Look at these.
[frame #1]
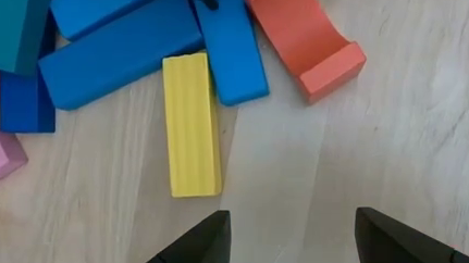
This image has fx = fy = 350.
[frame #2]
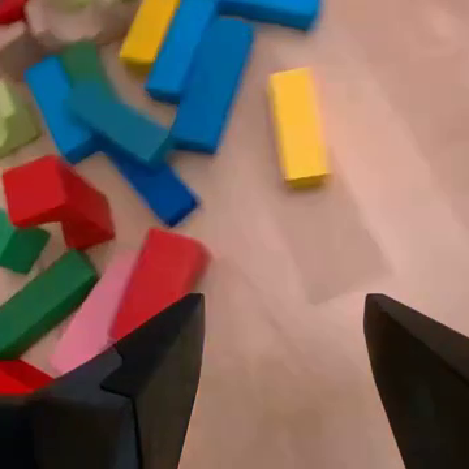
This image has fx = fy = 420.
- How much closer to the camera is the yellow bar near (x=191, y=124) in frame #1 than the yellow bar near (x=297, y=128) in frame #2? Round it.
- 3 inches
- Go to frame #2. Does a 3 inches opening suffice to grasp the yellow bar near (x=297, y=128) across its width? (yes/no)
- Yes
